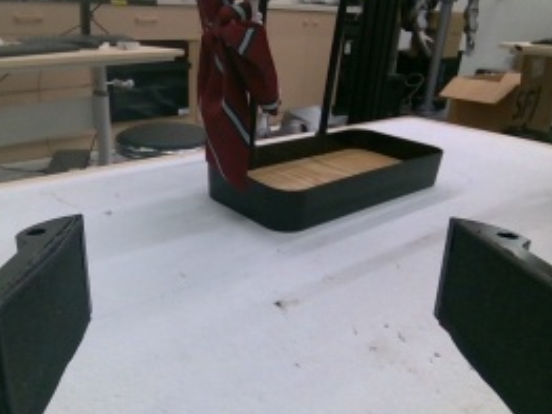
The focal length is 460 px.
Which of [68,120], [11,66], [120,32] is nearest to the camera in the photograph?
[11,66]

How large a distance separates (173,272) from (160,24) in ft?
8.689

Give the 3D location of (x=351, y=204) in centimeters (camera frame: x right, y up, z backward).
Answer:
(5.4, 0.1, -34.6)

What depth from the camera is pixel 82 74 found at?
7.610 ft

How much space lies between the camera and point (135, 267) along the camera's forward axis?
0.252 metres

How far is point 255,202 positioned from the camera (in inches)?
12.42

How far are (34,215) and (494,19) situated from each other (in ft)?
14.361

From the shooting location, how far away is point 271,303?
0.764 feet

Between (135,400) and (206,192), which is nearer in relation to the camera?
(135,400)

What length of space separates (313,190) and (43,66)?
1.244 m

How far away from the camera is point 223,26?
279mm

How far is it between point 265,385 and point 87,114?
1.942 metres

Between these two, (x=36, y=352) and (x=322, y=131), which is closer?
(x=36, y=352)

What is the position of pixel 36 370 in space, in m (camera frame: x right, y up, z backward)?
(-0.041, -0.028, -0.072)

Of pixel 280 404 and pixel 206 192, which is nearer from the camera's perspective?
pixel 280 404

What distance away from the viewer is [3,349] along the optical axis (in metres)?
0.063

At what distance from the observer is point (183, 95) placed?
3.022 metres

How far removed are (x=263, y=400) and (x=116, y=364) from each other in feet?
0.204

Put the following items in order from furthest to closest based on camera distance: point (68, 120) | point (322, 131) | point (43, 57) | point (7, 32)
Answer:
point (7, 32) → point (68, 120) → point (43, 57) → point (322, 131)

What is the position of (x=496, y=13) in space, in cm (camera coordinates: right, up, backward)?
(174.4, 154.6, -393.0)

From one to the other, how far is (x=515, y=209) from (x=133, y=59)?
4.499 feet

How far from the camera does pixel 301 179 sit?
15.13 inches

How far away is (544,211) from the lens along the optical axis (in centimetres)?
38.3
